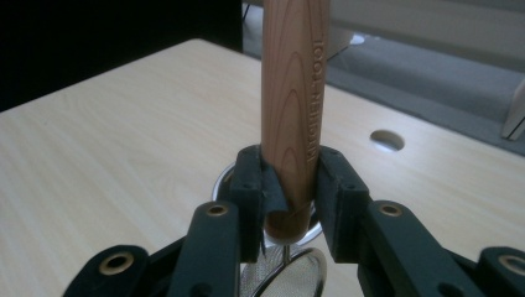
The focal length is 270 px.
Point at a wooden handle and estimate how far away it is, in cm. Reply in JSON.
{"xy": [296, 17], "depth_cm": 7.5}
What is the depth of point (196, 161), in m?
0.37
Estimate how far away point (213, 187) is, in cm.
34.0
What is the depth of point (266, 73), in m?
0.09
